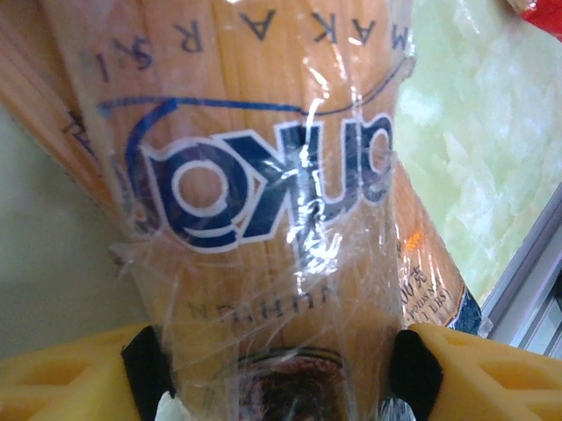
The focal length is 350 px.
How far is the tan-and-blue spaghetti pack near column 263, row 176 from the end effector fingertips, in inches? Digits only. 1.9
